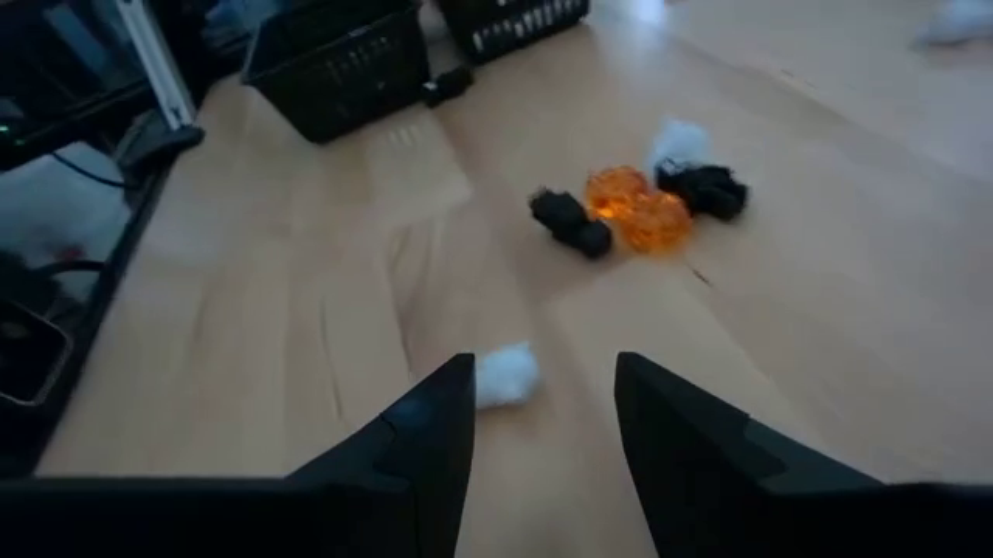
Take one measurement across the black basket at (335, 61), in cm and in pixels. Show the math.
Physical size ≈ 9.6 cm
Edge pixels: (261, 91), (423, 38)
Apparent size = sqrt((423 - 261)^2 + (91 - 38)^2) = 170 px
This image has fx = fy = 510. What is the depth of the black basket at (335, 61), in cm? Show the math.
Distance from the camera = focal length * physical size / apparent size = 510 * 9.6 / 170 = 28.8 cm
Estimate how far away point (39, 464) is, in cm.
19.7
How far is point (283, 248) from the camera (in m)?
0.26
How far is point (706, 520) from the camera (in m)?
0.07
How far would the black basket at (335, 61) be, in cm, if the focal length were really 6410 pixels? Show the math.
Distance from the camera = focal length * physical size / apparent size = 6410 * 9.6 / 170 = 362.0 cm
